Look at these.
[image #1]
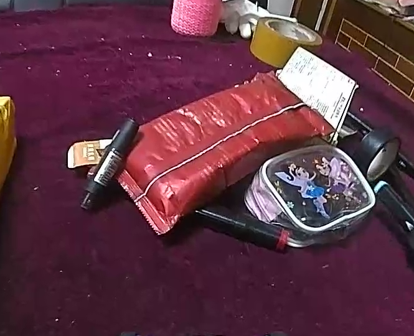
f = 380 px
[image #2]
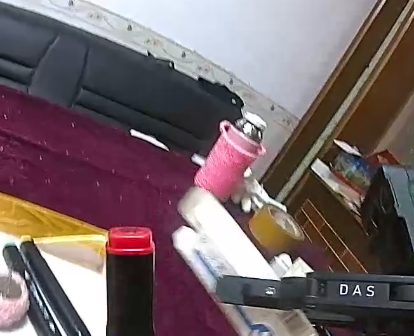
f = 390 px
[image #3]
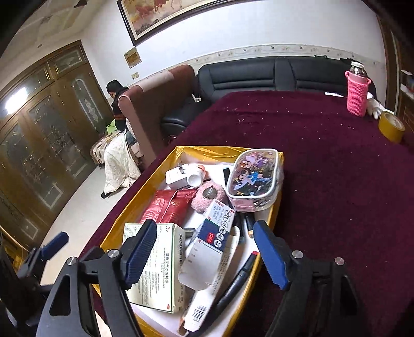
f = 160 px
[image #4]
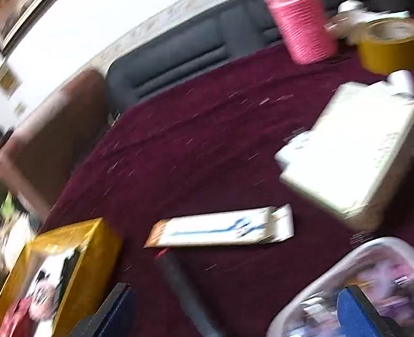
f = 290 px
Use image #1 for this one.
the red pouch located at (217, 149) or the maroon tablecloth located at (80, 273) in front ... maroon tablecloth
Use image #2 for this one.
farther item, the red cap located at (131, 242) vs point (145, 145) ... point (145, 145)
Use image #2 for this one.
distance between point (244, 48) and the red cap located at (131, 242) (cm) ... 202.9
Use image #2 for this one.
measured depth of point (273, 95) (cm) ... 217.6
